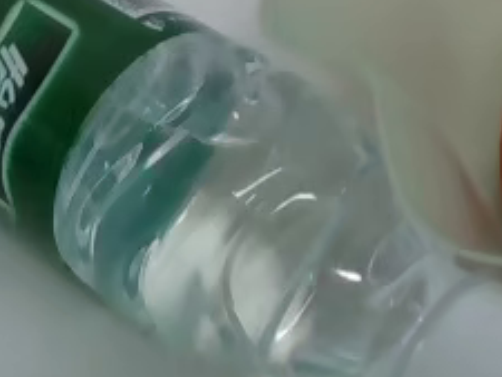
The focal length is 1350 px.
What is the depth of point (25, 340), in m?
0.307
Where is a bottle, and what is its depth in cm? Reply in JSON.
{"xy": [208, 188], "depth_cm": 25.8}
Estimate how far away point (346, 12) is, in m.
0.302
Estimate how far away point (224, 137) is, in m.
0.259
